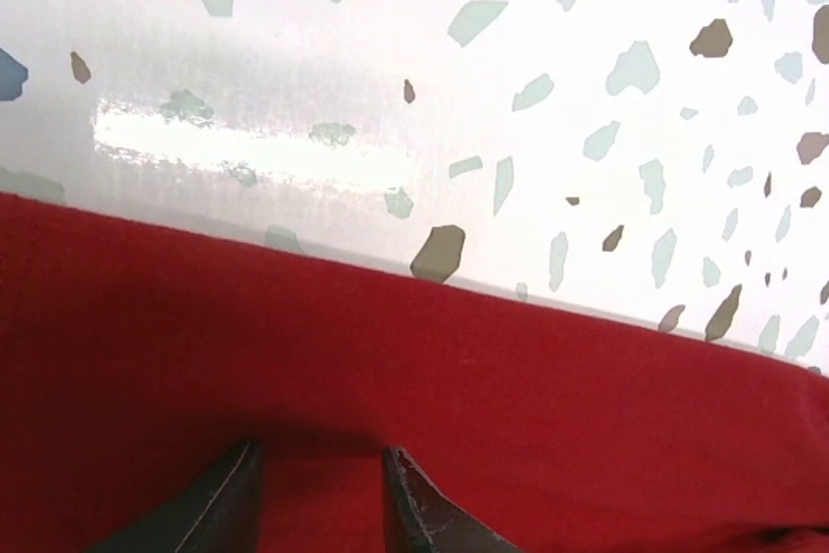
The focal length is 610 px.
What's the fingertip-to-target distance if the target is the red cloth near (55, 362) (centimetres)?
6.3 centimetres
